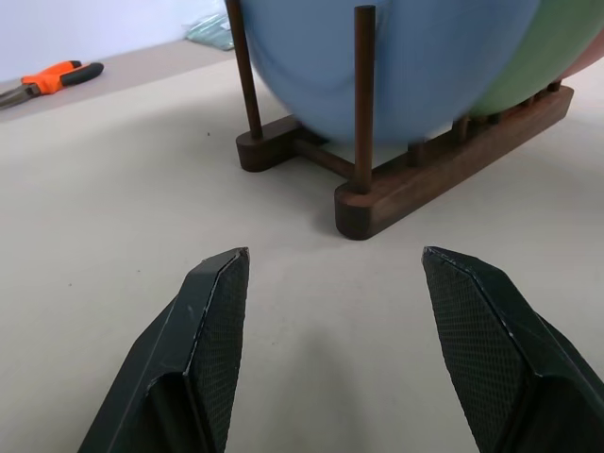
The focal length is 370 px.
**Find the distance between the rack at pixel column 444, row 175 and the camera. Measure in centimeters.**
20.8 centimeters

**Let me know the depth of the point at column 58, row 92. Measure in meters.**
0.431 meters

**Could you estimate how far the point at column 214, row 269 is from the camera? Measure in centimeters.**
8.0 centimeters

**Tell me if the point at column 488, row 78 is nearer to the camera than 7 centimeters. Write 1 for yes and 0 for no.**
0

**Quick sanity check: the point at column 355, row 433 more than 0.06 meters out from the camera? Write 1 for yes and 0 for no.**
1

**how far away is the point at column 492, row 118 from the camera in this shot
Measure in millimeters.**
226 millimeters

